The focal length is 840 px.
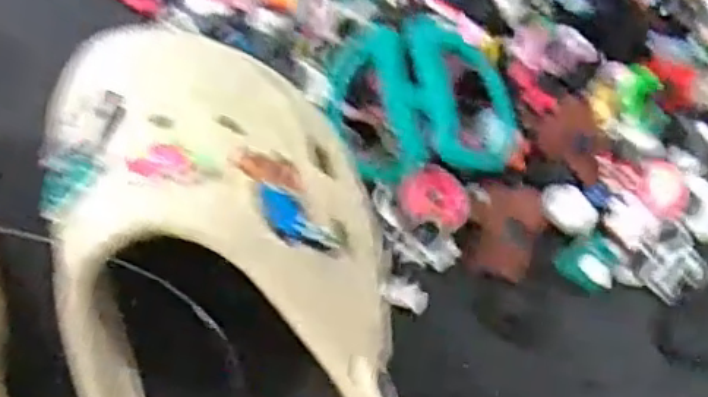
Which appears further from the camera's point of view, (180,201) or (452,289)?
(452,289)

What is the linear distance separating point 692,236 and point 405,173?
5.41 inches

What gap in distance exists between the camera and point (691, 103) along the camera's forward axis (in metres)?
0.410

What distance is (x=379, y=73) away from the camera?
39.2 centimetres

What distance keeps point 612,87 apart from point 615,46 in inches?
1.04

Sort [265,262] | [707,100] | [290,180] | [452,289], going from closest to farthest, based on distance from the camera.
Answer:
[265,262] → [290,180] → [452,289] → [707,100]

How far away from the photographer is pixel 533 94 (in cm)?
40.4

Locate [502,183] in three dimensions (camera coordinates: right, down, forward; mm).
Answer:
(69, -7, 386)

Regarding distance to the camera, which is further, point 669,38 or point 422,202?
point 669,38

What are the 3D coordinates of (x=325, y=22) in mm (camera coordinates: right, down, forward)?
(-13, -87, 427)

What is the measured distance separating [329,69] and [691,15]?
19.0 cm

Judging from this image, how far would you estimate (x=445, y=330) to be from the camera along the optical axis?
0.365 meters

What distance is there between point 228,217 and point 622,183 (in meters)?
0.206

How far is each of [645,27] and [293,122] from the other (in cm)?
20.7

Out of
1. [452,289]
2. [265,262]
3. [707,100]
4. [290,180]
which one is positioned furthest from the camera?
[707,100]

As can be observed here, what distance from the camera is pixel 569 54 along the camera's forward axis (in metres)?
0.417

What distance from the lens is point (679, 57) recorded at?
0.419m

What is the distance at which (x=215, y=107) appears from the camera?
314 mm

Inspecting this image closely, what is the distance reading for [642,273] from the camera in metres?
0.368

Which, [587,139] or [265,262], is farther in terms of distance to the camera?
[587,139]

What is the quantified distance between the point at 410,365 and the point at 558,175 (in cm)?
11.5

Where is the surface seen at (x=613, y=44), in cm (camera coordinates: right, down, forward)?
(13.3, -7.9, 42.4)

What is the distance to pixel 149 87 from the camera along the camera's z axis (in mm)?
313
